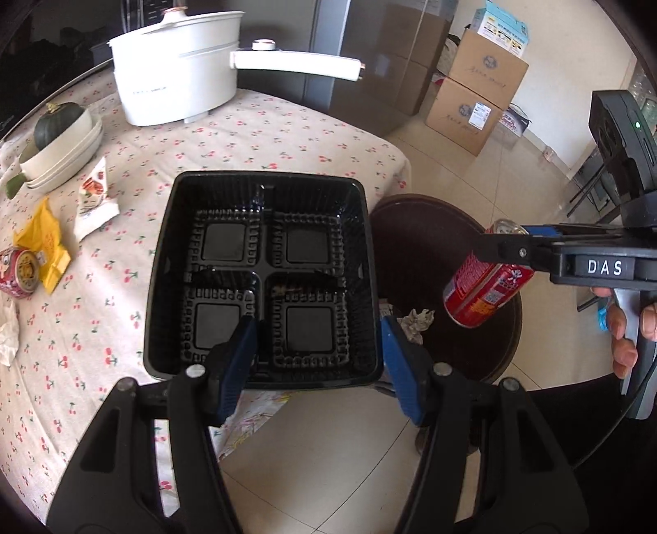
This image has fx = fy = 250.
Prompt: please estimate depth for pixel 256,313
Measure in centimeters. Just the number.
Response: 13.1

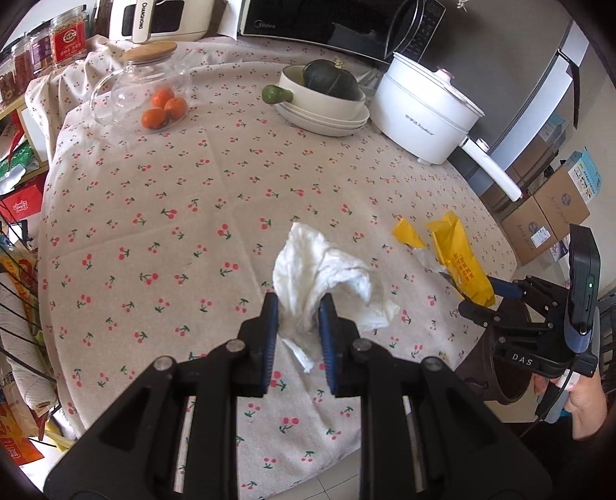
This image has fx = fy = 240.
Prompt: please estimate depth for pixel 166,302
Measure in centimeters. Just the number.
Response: 17.9

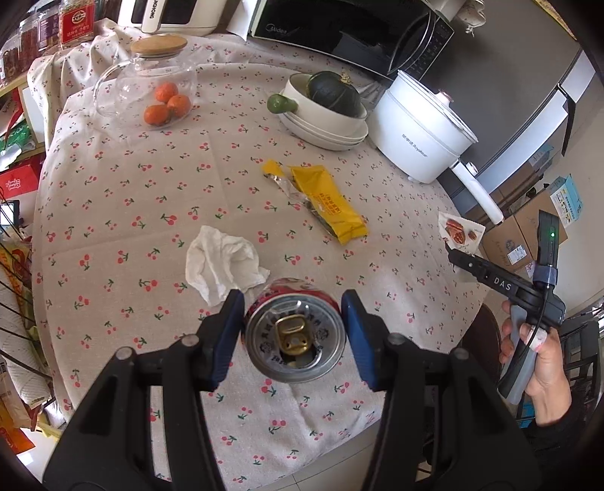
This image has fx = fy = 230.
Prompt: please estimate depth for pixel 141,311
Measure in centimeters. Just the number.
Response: 17.0

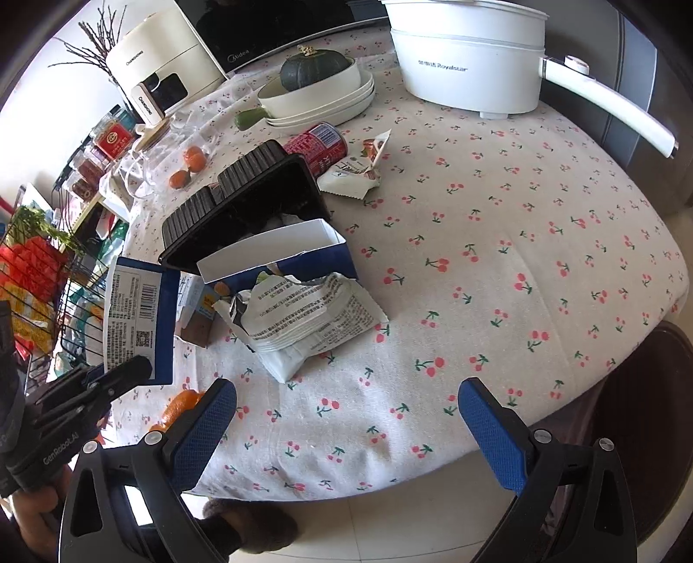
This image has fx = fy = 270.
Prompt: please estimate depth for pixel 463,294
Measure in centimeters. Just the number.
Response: 17.4

